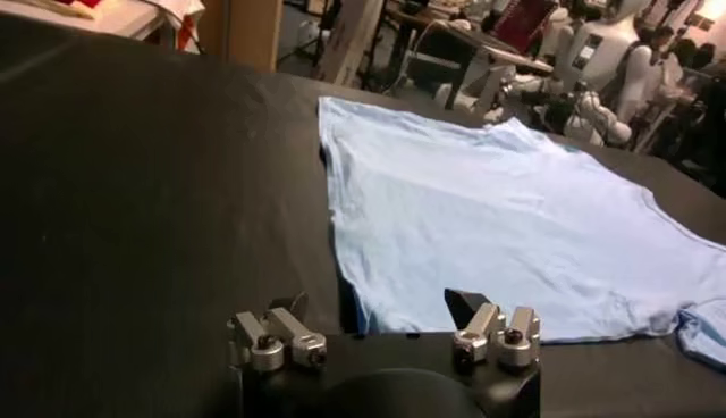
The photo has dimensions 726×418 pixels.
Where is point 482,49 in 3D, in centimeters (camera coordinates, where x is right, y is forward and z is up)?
(53.0, 164.6, 71.2)

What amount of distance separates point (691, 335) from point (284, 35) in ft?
14.065

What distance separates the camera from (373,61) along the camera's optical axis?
2248 millimetres

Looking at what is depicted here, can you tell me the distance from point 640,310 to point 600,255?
0.285ft

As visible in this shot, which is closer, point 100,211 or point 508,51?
point 100,211

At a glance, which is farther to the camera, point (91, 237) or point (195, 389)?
point (91, 237)

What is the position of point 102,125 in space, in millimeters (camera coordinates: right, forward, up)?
(-262, 371, 85)

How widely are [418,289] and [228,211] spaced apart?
17.4 centimetres

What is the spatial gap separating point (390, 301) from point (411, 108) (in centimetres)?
45.4

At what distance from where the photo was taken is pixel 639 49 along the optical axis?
5.422 ft

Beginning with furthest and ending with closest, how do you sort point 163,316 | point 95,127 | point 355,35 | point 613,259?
point 355,35
point 613,259
point 95,127
point 163,316

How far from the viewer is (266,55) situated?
1454 millimetres

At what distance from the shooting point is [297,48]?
3494 mm

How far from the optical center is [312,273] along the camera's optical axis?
0.293 metres

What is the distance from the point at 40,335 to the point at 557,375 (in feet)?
1.104

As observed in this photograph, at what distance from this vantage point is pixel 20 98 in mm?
368

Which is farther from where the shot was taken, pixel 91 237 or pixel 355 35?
pixel 355 35

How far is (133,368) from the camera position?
20.3 centimetres

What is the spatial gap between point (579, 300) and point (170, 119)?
46.3 centimetres

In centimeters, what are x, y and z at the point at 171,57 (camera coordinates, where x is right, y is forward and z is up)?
(-28.6, 55.2, 22.8)

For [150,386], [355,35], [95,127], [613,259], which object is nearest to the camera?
[150,386]

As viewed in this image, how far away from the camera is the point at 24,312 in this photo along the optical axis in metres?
0.209

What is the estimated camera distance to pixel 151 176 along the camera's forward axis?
330 mm
